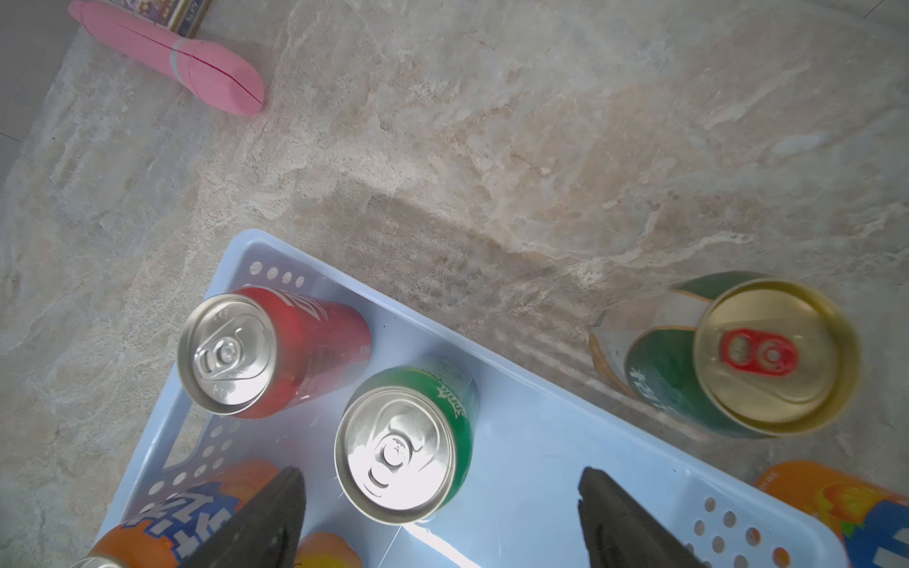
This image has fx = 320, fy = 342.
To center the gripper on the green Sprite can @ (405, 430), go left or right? left
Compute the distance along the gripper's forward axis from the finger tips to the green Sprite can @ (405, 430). 0.039 meters
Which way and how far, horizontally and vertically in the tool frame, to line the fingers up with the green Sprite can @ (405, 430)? 0.016 meters to the left; 0.023 meters down
